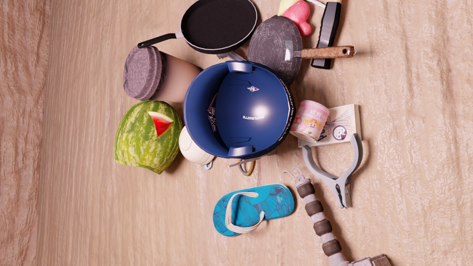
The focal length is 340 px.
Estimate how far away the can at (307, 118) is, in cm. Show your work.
Edge pixels: (317, 102), (301, 139)
Physical size across the line of sight ≈ 8.9 cm
Size in the image = √((317 − 301)² + (139 − 102)²) = 40 px
Depth = focal length × physical size / size in the image = 340 × 8.9 / 40 = 75.7 cm
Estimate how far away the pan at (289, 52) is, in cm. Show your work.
Edge pixels: (264, 20), (350, 57)
Physical size across the line of sight ≈ 22.7 cm
Size in the image = √((350 − 264)² + (57 − 20)²) = 94 px
Depth = focal length × physical size / size in the image = 340 × 22.7 / 94 = 82.1 cm
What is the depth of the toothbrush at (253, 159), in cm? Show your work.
Edge pixels: (228, 166), (277, 151)
Physical size across the line of sight ≈ 12.4 cm
Size in the image = √((277 − 228)² + (166 − 151)²) = 51 px
Depth = focal length × physical size / size in the image = 340 × 12.4 / 51 = 82.7 cm
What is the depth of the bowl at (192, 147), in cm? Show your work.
Edge pixels: (180, 133), (209, 163)
Physical size across the line of sight ≈ 13.2 cm
Size in the image = √((209 − 180)² + (163 − 133)²) = 42 px
Depth = focal length × physical size / size in the image = 340 × 13.2 / 42 = 106.9 cm
